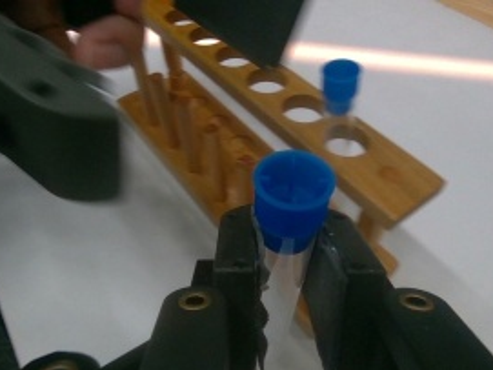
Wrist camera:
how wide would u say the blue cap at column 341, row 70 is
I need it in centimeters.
1.4 cm
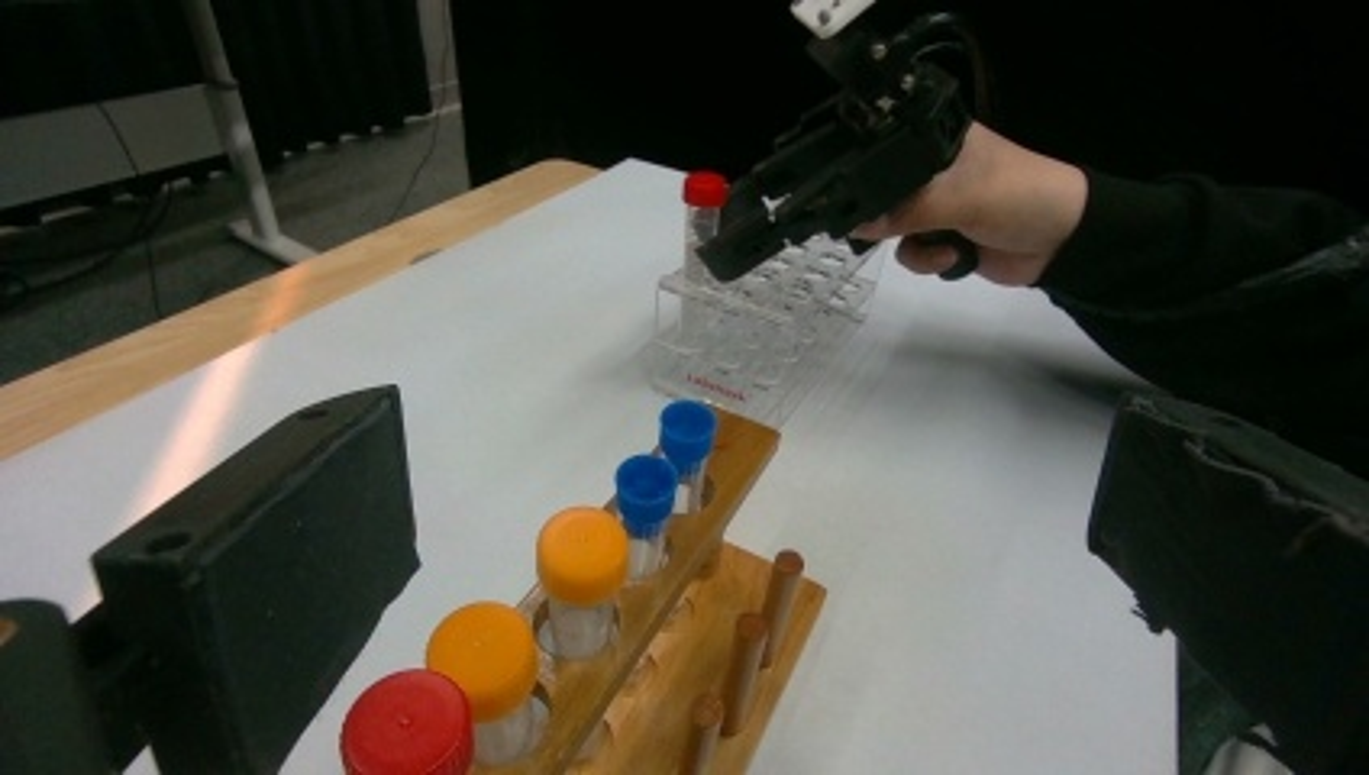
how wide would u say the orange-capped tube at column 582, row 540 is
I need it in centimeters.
1.8 cm
